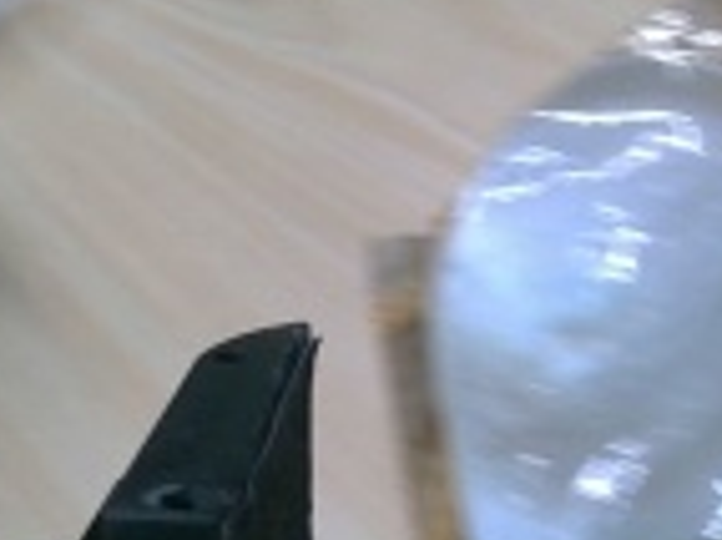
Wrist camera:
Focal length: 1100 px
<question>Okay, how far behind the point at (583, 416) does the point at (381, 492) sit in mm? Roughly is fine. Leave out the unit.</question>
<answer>57</answer>
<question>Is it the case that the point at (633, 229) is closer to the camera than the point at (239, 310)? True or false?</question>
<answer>True</answer>
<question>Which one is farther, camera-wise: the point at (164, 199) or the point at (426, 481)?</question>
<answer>point at (164, 199)</answer>
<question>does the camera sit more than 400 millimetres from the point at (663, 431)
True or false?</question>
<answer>False</answer>
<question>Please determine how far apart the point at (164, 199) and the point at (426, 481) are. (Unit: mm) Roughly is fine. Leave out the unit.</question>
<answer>122</answer>
